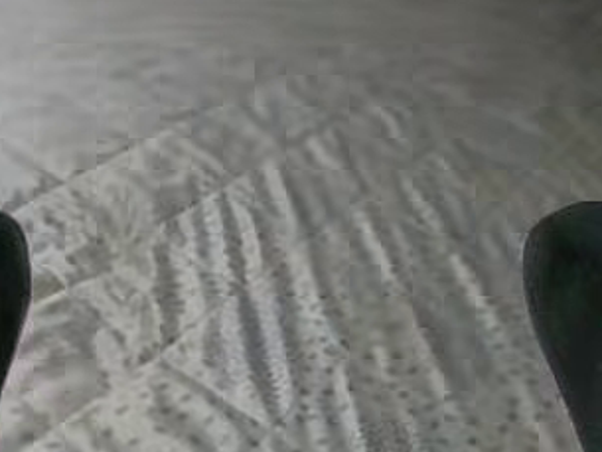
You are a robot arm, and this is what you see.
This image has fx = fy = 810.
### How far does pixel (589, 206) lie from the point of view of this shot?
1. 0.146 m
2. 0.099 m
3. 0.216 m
2. 0.099 m

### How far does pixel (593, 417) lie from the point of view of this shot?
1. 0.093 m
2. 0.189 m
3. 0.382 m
1. 0.093 m

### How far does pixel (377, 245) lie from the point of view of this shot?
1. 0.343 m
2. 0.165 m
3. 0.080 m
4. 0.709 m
4. 0.709 m

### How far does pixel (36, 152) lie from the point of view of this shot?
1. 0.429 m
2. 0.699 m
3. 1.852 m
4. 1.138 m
2. 0.699 m

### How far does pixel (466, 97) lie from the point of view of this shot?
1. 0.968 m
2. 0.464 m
1. 0.968 m

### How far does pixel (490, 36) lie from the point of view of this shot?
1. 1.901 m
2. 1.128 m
2. 1.128 m

